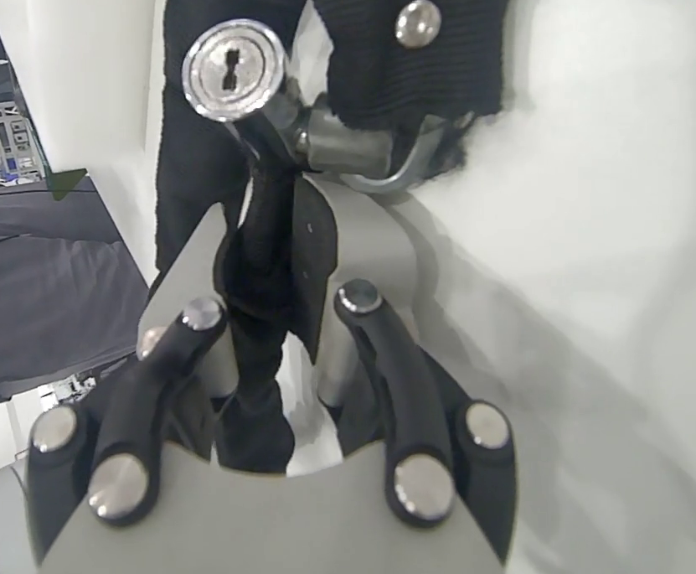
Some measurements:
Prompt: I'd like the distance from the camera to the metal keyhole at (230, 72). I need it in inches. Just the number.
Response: 3.2

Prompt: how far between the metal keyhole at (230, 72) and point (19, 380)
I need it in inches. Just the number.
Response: 32.1

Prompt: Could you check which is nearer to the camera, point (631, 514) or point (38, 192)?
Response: point (631, 514)

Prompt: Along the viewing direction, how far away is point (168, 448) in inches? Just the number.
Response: 2.5

